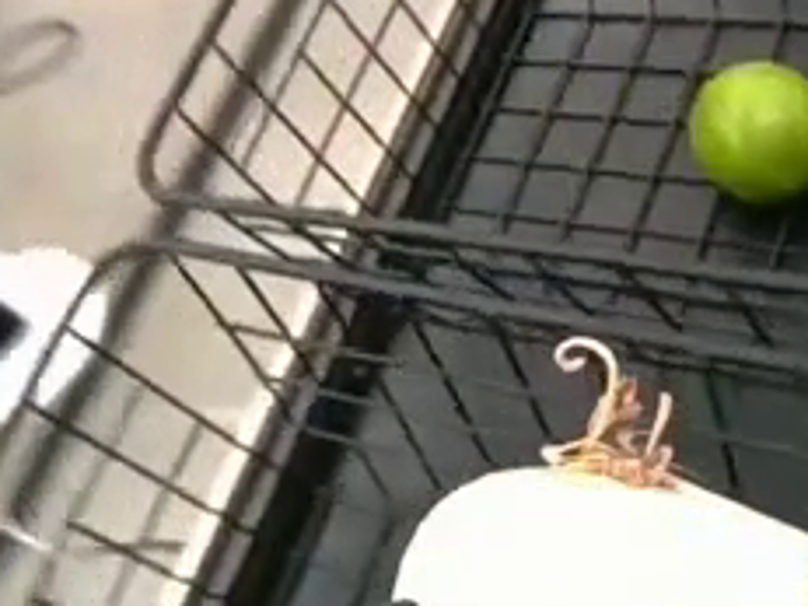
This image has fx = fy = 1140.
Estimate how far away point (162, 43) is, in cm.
217.6
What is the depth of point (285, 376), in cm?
43.8
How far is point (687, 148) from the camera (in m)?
0.438
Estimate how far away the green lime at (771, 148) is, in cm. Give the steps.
True span ≈ 4.9 cm
Edge pixels: (731, 67), (795, 195)
Apparent span = √((795 - 731)² + (195 - 67)²) = 143 px
Depth = focal length · true span / apparent span = 1140 · 4.9 / 143 = 39.1 cm
